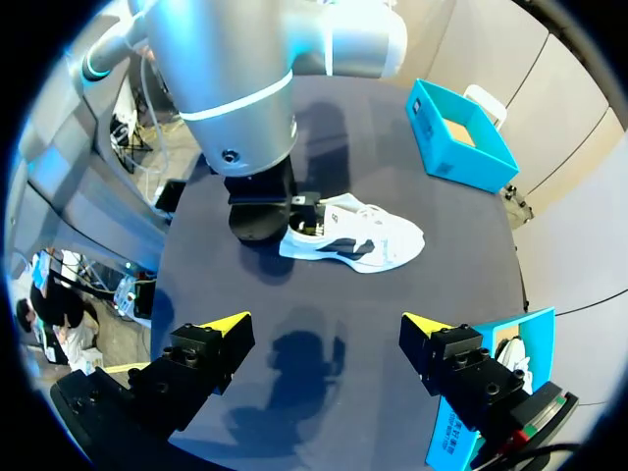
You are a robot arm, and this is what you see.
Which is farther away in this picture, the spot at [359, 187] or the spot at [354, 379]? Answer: the spot at [359, 187]
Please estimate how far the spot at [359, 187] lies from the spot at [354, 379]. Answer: 40.8 cm
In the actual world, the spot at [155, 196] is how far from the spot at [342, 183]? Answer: 111.7 cm
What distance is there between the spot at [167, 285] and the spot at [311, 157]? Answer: 45.9 cm
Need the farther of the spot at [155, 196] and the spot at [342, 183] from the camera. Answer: the spot at [155, 196]
